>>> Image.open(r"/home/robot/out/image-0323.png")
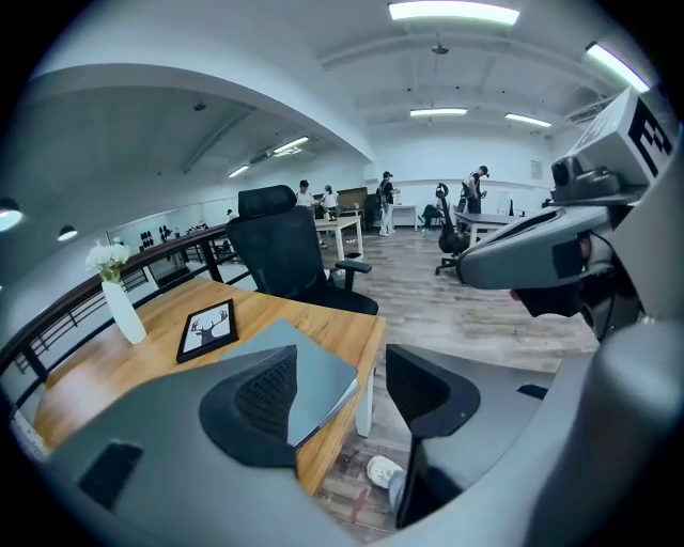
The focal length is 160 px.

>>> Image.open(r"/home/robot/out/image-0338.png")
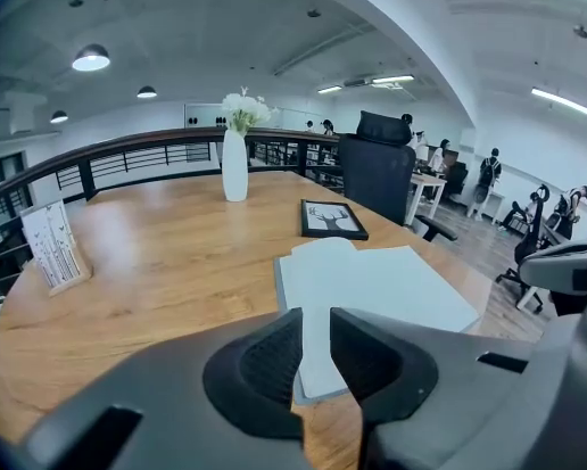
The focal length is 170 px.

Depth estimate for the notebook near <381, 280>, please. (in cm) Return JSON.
{"result_cm": 25.8}
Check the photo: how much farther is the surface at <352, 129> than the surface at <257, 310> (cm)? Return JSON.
{"result_cm": 492.2}
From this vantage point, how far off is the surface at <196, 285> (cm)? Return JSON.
{"result_cm": 23.9}
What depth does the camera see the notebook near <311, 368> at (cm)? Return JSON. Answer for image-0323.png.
{"result_cm": 22.7}
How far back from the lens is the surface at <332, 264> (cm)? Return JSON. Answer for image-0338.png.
{"result_cm": 29.4}
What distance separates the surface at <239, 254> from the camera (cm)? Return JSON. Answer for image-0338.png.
{"result_cm": 30.8}
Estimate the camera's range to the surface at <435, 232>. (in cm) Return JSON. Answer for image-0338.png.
{"result_cm": 77.4}
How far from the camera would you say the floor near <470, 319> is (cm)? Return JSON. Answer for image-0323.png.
{"result_cm": 118.7}
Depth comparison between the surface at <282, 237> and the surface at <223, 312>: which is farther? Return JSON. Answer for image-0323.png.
{"result": "surface at <282, 237>"}
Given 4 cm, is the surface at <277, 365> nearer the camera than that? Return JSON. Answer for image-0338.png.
{"result": false}
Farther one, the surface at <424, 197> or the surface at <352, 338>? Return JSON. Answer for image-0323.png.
{"result": "surface at <424, 197>"}
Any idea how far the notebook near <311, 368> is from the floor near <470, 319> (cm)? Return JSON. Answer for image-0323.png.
{"result_cm": 155.1}
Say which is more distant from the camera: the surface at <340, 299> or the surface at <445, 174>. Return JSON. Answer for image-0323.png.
{"result": "surface at <445, 174>"}
